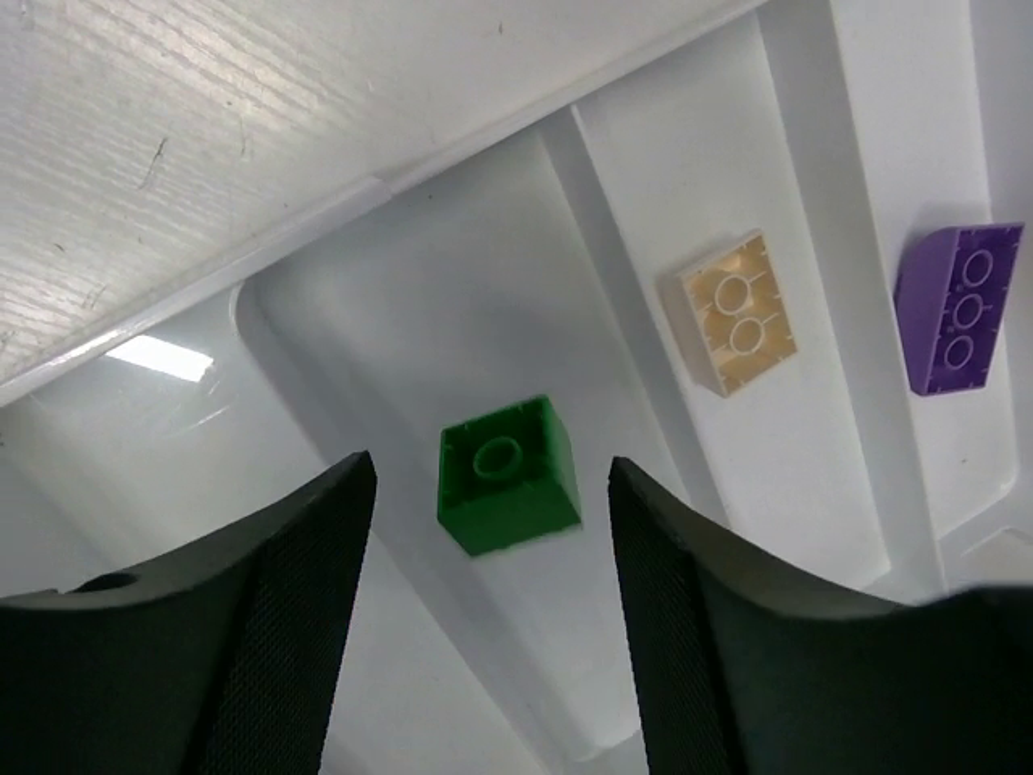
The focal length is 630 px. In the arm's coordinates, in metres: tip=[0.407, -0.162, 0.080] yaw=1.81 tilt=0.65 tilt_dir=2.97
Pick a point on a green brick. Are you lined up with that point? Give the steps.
Green brick: pixel (507, 485)
Going straight down, the gripper lands at: (489, 466)
Error right in the picture ~ 0.002 m
Error up in the picture ~ 0.000 m
Picture right, in the arm's axes = (cos(yaw), sin(yaw)) = (cos(1.81), sin(1.81)) = (-0.237, 0.972)
Picture up, in the arm's axes = (-sin(yaw), cos(yaw)) = (-0.972, -0.237)
Move = error right * picture right + error up * picture up = 0.002 * (-0.237, 0.972) + 0.000 * (-0.972, -0.237) = (0.000, 0.002) m
Target = tip + move = (0.407, -0.162) + (0.000, 0.002) = (0.407, -0.160) m
Distance to move = sqrt(0.000**2 + 0.002**2) = 0.002 m
Lined up (within 0.02 m)? 0.002 < 0.02, so yes
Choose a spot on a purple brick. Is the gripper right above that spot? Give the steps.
Purple brick: pixel (956, 275)
Going straight down, the gripper lands at: (489, 466)
Error right in the picture ~ 0.186 m
Error up in the picture ~ 0.038 m
Picture right, in the arm's axes = (cos(yaw), sin(yaw)) = (cos(1.81), sin(1.81)) = (-0.237, 0.972)
Picture up, in the arm's axes = (-sin(yaw), cos(yaw)) = (-0.972, -0.237)
Move = error right * picture right + error up * picture up = 0.186 * (-0.237, 0.972) + 0.038 * (-0.972, -0.237) = (-0.081, 0.172) m
Target = tip + move = (0.407, -0.162) + (-0.081, 0.172) = (0.326, 0.010) m
Distance to move = sqrt((-0.081)**2 + 0.172**2) = 0.190 m
Lined up (within 0.02 m)? 0.190 >= 0.02, so no
